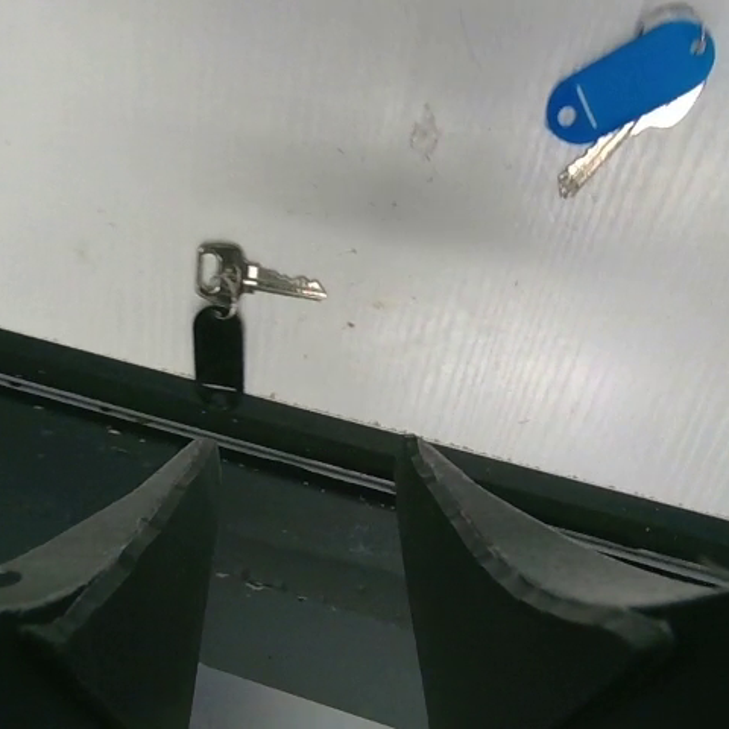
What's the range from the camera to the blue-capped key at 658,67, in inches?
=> 7.7
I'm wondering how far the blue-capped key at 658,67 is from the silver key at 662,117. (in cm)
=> 1.7
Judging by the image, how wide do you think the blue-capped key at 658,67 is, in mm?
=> 21
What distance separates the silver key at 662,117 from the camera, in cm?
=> 20.6
